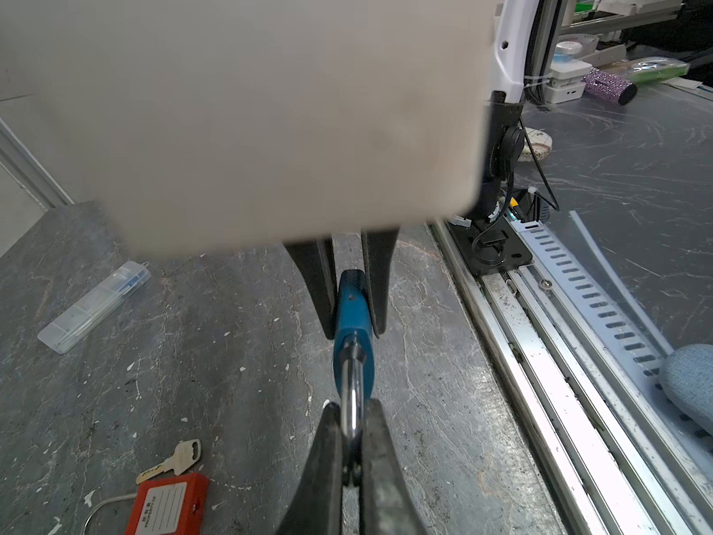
Question: depth from camera for the surface at (534, 495)
In centimeters, please.
Answer: 21.6

Question: depth from camera for the surface at (200, 383)
In centimeters, please.
Answer: 30.4

Question: depth from camera for the surface at (585, 288)
In centimeters, please.
Answer: 31.3

Question: depth from camera for the surface at (508, 298)
In centimeters, please.
Answer: 32.0

Question: depth from camera for the surface at (529, 297)
In centimeters, please.
Answer: 31.5

